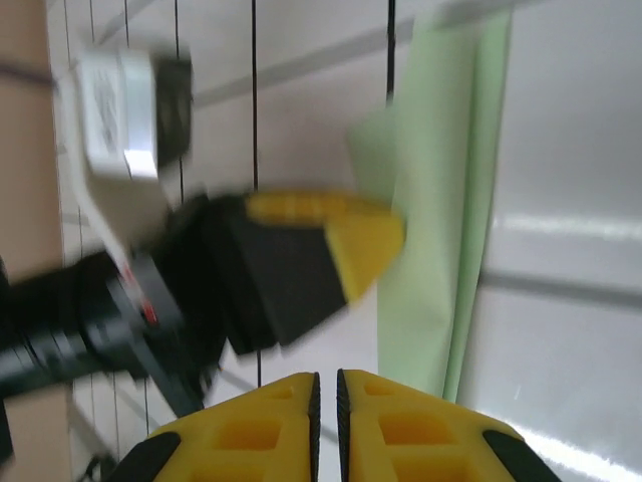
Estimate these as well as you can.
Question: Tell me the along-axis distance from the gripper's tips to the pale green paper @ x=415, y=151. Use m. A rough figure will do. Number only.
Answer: 0.10

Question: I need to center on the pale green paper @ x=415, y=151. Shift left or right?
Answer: right

